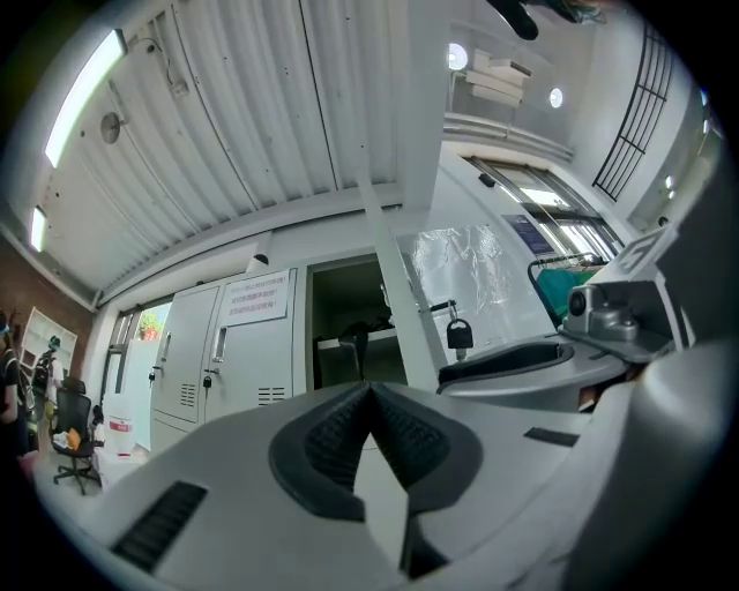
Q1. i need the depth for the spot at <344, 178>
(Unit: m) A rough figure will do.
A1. 1.24 metres

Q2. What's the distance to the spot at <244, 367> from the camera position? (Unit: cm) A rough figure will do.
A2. 34 centimetres

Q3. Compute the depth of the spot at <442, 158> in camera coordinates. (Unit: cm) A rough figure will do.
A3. 191 centimetres

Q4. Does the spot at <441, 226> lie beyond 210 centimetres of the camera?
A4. no

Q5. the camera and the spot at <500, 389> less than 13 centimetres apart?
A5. yes

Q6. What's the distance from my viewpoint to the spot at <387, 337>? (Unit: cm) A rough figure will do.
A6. 40 centimetres

